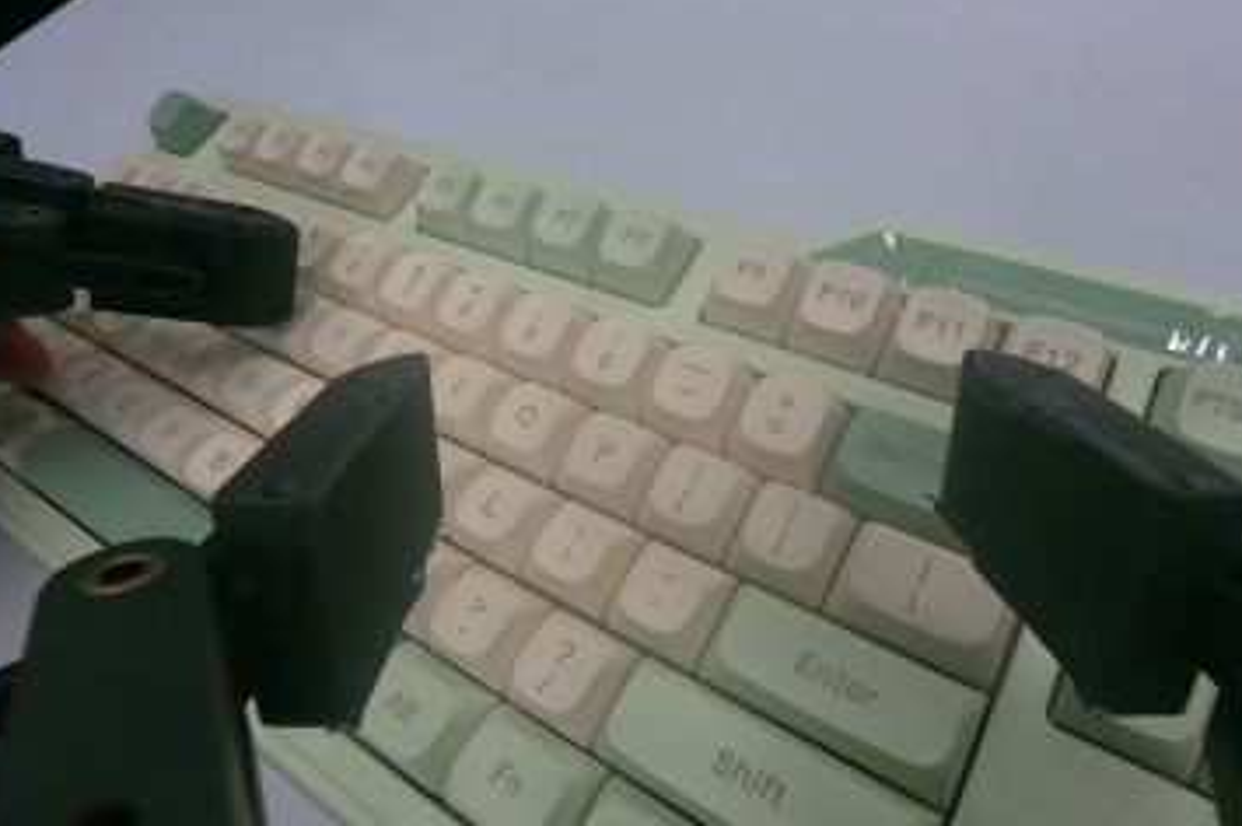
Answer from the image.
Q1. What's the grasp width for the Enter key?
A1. 17 mm

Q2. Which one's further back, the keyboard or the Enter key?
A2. the keyboard

